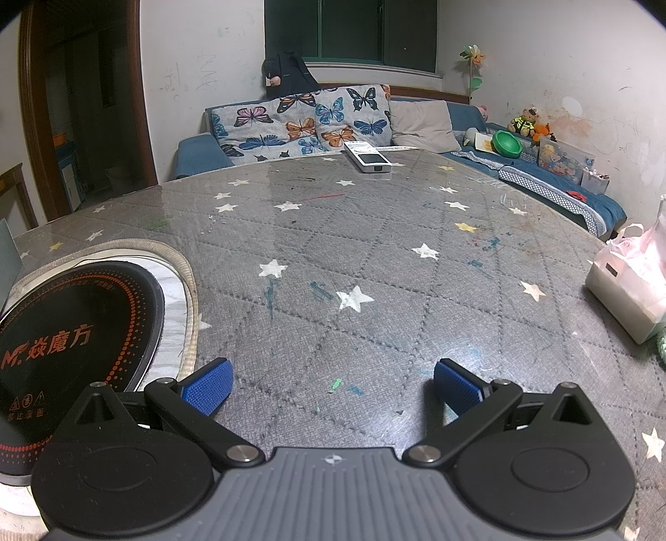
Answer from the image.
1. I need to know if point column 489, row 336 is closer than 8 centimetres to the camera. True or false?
false
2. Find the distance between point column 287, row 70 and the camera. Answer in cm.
152.3 centimetres from the camera.
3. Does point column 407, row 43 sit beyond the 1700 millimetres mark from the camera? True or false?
true
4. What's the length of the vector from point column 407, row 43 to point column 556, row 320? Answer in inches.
134.8 inches or so.
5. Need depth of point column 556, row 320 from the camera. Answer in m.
About 0.179 metres.
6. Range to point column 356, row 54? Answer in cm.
The camera is 232.6 centimetres from point column 356, row 54.
